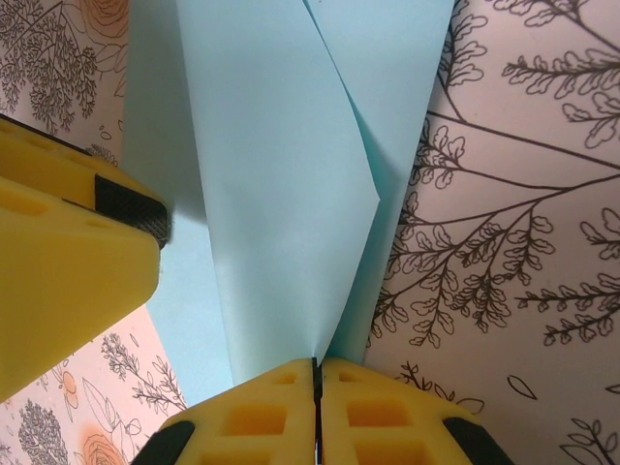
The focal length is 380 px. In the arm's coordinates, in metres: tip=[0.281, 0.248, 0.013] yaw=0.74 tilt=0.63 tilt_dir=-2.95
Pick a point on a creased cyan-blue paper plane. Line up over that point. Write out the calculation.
Creased cyan-blue paper plane: pixel (282, 194)
Where the gripper would land: (322, 372)
Gap right in the image ≈ -0.009 m
Gap up in the image ≈ 0.045 m
Image right, in the arm's axes = (cos(yaw), sin(yaw)) = (cos(0.74), sin(0.74)) = (0.738, 0.674)
Image up, in the arm's axes = (-sin(yaw), cos(yaw)) = (-0.674, 0.738)
Move = gap right × image right + gap up × image up = -0.009 × (0.738, 0.674) + 0.045 × (-0.674, 0.738) = (-0.037, 0.027) m
Goal = tip + move = (0.281, 0.248) + (-0.037, 0.027) = (0.244, 0.275) m
Length of the move = √((-0.037)² + 0.027²) = 0.046 m
Lined up before moving (within 0.02 m)? 0.046 ≥ 0.02, so no
